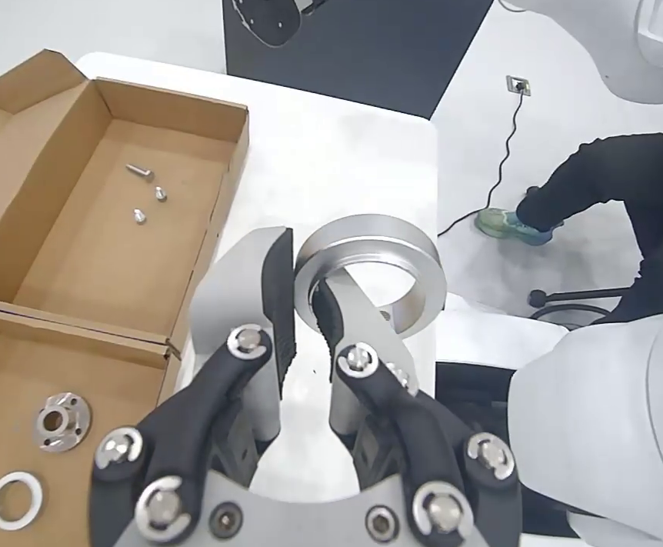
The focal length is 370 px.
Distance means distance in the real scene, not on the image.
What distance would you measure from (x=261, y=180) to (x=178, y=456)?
1.565ft

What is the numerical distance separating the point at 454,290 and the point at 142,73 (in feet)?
3.636

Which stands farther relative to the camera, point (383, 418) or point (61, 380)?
point (61, 380)

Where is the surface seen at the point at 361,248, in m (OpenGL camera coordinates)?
(0.009, 0.008, -0.110)

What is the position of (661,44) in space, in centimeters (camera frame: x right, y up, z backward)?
(33.5, 23.1, -36.1)

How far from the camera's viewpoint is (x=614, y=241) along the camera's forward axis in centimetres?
152.1

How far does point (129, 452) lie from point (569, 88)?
2.488 m

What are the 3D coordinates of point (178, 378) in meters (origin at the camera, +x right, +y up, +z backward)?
(-0.163, -0.113, -0.382)

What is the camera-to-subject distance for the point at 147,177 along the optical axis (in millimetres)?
468

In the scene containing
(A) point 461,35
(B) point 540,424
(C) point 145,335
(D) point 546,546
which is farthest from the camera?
(A) point 461,35

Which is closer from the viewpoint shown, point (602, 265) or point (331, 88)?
point (331, 88)

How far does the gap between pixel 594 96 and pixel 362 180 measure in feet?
6.953

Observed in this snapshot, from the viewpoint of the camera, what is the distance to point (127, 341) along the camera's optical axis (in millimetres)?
327

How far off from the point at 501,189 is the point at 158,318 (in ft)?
4.880

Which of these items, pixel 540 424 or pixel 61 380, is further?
pixel 540 424

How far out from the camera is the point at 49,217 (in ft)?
1.365

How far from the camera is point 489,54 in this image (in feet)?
6.351

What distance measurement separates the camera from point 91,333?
1.065 ft

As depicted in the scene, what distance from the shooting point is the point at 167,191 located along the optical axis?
473mm

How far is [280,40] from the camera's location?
24.4cm

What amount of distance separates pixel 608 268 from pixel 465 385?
1.004 meters

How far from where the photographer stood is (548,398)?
409mm

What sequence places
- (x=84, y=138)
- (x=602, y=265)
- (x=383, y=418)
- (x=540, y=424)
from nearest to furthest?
(x=383, y=418), (x=540, y=424), (x=84, y=138), (x=602, y=265)
